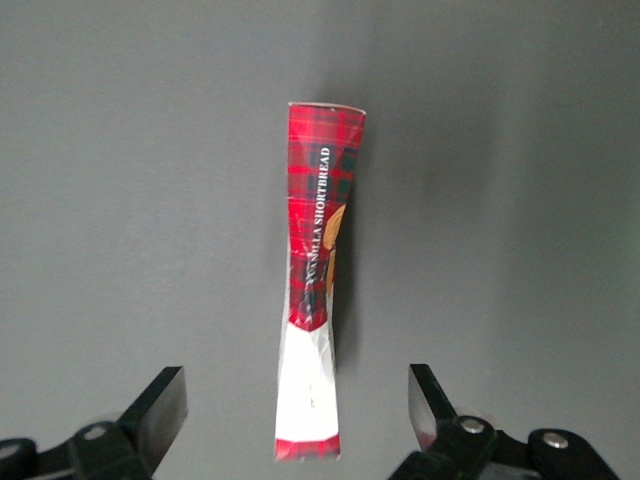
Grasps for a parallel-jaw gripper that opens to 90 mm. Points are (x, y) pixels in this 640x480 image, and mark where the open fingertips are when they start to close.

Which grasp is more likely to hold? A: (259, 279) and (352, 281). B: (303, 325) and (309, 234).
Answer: A

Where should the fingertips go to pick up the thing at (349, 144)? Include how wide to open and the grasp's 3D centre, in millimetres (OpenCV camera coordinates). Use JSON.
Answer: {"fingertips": [[270, 286], [342, 288]], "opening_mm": 44, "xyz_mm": [-10, 26, 238]}

